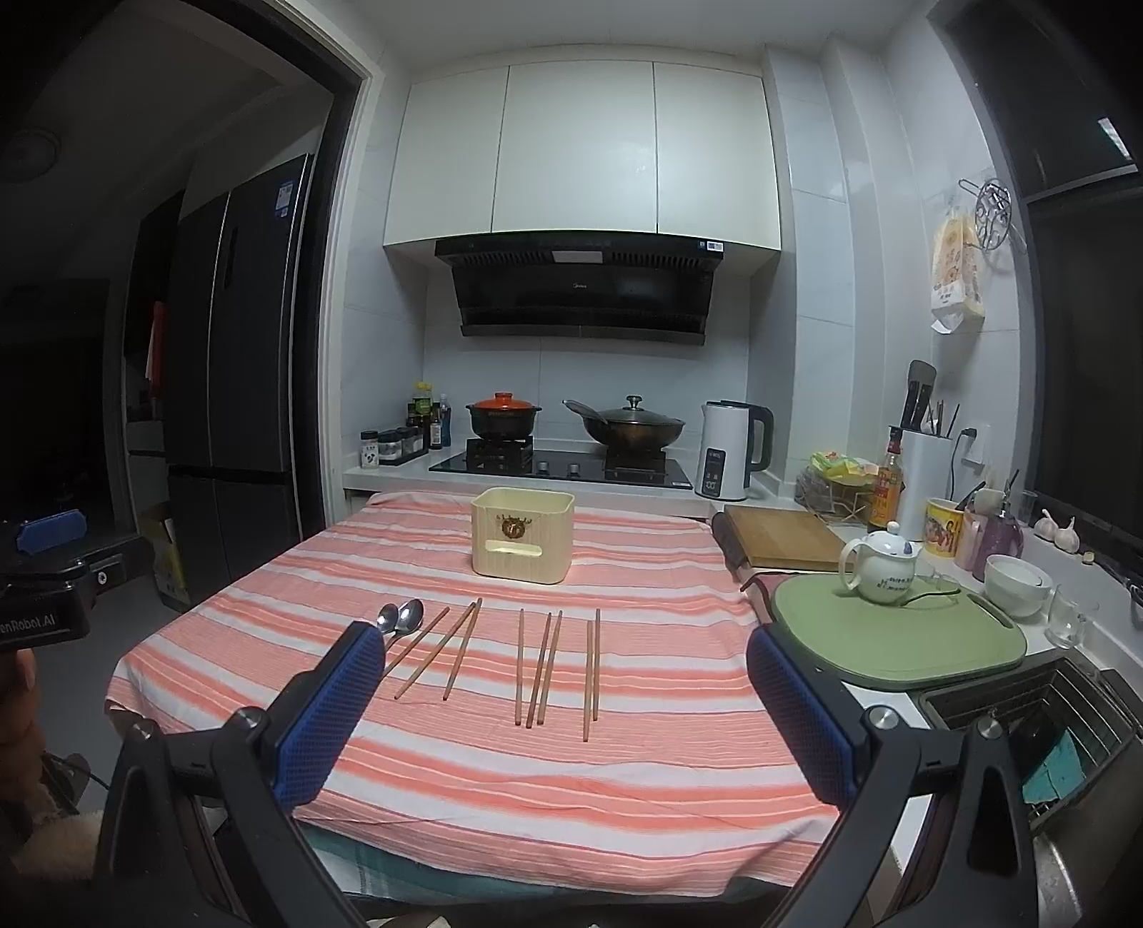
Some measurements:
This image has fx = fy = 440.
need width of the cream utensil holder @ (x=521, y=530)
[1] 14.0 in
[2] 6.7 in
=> 2
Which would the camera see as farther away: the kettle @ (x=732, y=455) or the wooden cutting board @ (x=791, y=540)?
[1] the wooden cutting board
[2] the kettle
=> 2
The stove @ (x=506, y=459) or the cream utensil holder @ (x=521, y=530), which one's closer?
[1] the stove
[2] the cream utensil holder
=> 2
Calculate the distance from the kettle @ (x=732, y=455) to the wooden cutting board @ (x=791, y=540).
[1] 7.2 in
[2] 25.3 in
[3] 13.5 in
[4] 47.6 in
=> 3
